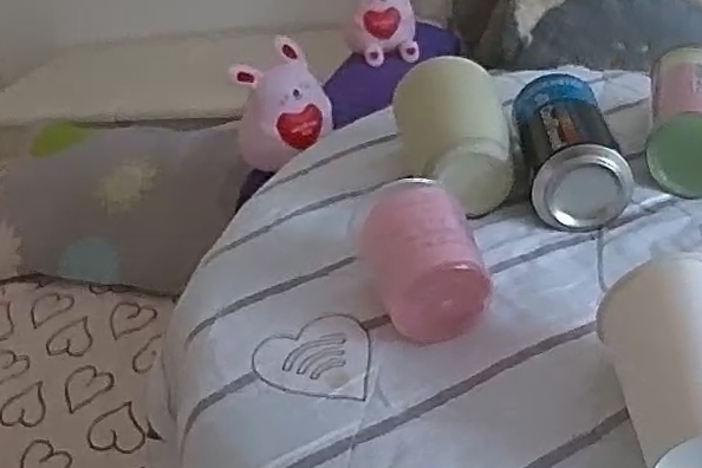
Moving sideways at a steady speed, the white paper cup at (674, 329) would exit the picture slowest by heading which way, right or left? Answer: left
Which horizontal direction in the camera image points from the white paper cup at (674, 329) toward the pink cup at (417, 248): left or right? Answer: left
